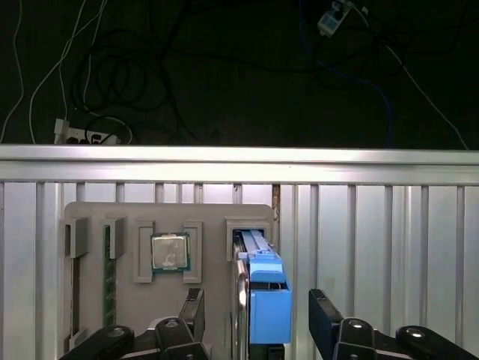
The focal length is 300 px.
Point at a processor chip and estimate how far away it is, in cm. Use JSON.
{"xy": [170, 256], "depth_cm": 27.9}
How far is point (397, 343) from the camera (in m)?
0.102
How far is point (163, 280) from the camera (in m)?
0.290
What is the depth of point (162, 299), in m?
0.291
